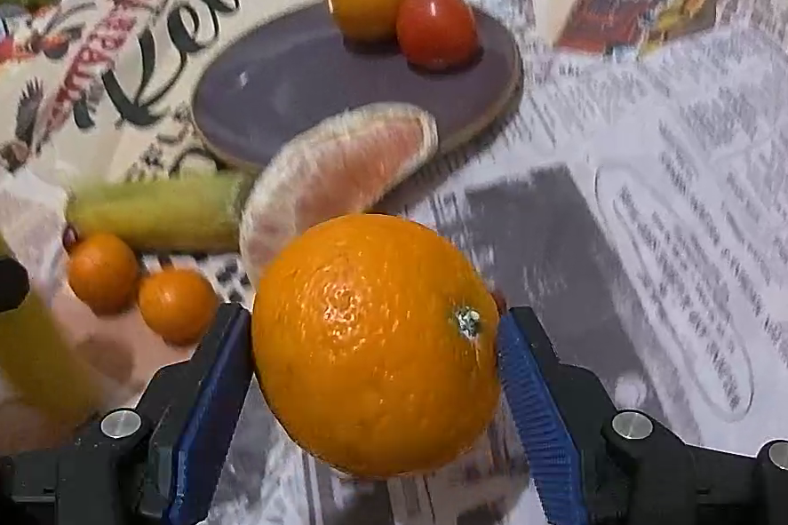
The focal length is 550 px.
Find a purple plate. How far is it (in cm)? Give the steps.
Position in the image: (290, 71)
Edge pixels: (193, 95), (520, 64)
Apparent size = √((520 - 193)² + (95 - 64)²) = 328 px
Actual size ≈ 19.3 cm
Distance from the camera = focal length · actual size / apparent size = 550 · 19.3 / 328 = 32.4 cm
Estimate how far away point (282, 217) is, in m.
0.223
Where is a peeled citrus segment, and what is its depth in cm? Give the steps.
Position in the image: (340, 168)
Edge pixels: (239, 233), (425, 111)
Apparent size = √((425 - 239)² + (233 - 111)²) = 222 px
Actual size ≈ 9.8 cm
Distance from the camera = focal length · actual size / apparent size = 550 · 9.8 / 222 = 24.3 cm
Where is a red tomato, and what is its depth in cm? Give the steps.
Position in the image: (433, 23)
Edge pixels: (397, 37), (474, 21)
Apparent size = √((474 - 397)² + (37 - 21)²) = 79 px
Actual size ≈ 4.6 cm
Distance from the camera = focal length · actual size / apparent size = 550 · 4.6 / 79 = 32.0 cm
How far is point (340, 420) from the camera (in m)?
0.094
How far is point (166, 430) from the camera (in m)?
0.075
